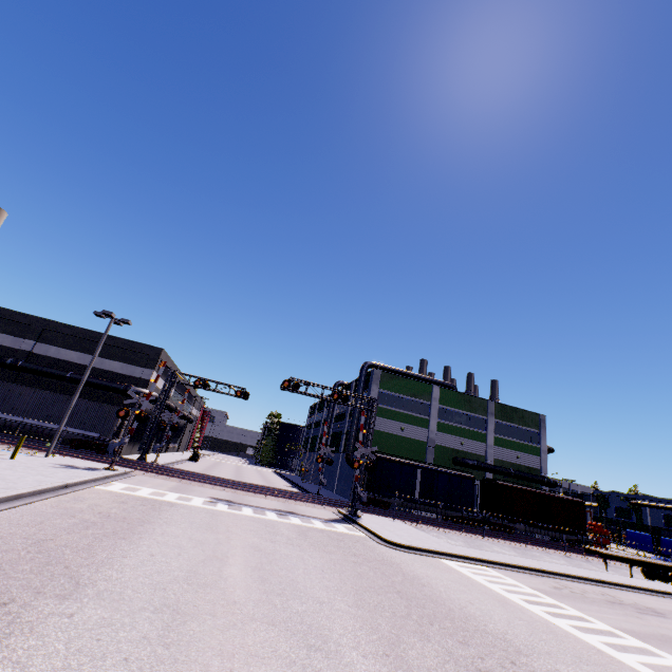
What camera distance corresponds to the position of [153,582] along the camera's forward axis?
24.9 ft

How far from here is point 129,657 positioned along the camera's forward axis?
498cm

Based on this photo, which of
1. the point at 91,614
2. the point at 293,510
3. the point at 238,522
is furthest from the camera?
the point at 293,510

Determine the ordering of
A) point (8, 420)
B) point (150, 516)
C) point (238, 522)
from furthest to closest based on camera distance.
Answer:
point (8, 420), point (238, 522), point (150, 516)

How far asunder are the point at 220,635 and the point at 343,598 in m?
4.15

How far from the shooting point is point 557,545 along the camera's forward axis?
117 feet

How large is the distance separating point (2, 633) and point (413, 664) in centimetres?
687

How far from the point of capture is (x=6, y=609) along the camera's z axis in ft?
18.1

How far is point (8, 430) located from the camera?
30226 mm

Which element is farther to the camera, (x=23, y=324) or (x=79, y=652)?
(x=23, y=324)

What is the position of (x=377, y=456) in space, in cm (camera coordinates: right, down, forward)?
(408, 1193, 3283)

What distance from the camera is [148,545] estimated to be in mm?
9939

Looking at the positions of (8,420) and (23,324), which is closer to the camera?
(8,420)

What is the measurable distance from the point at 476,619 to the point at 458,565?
25.4ft

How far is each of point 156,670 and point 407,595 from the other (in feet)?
26.4

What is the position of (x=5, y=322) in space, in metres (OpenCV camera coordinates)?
(-32.02, -1.12, 32.74)

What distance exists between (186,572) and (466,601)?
890 centimetres

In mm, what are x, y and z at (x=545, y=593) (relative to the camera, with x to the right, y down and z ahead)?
(9090, 11214, 14608)

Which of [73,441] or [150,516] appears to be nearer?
[150,516]

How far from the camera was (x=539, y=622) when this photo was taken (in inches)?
414

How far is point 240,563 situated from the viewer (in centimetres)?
1008

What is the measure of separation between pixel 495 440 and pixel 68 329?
49641 millimetres

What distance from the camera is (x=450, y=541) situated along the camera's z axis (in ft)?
82.5
